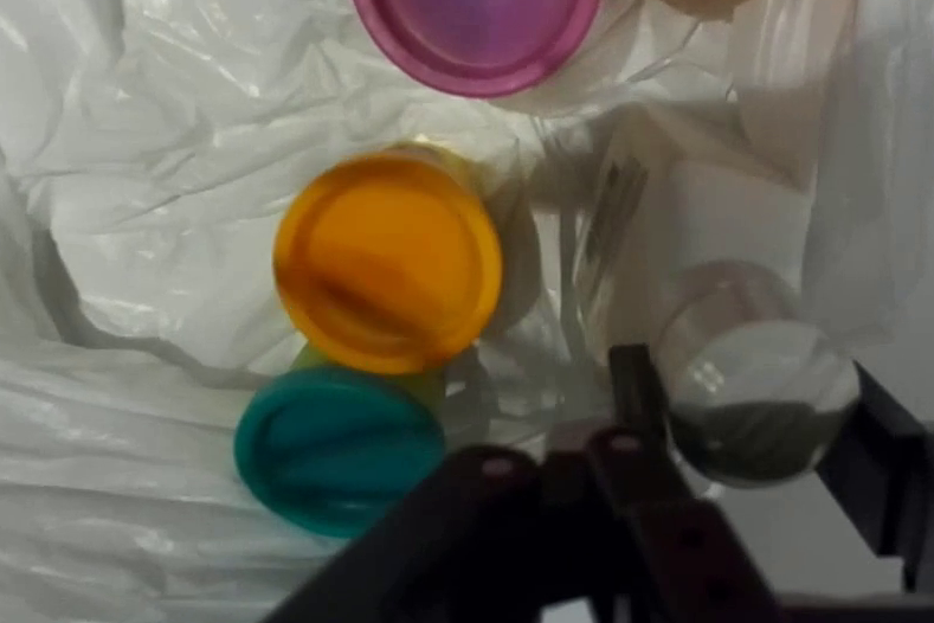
If a tool must reach the yellow-orange lid near [387, 246] from the side facing the white bottle near [693, 246], is that right or left, from the camera's view? right
With only rightward moves allowed in the camera's view, which of the yellow-orange lid near [387, 246] or the white bottle near [693, 246] should be moved to close the gap between them? the yellow-orange lid
If this photo were printed as a transparency, would the plastic bag near [103, 71] appear on the right or left when viewed face-down? right
Suppose the photo is turned upside down. Does the yellow-orange lid near [387, 246] end up nearer the top than the blue-green lid near [340, 438]? no
